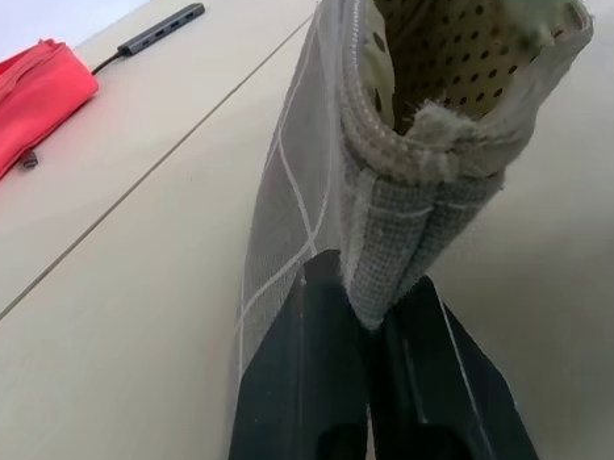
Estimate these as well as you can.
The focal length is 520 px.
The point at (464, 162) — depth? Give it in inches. approximately 2.1 in
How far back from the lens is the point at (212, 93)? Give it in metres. approximately 0.372 m
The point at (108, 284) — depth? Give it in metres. approximately 0.230 m
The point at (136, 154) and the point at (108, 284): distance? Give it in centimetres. approximately 12.7 cm
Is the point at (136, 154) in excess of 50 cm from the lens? no
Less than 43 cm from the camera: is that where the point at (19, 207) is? yes
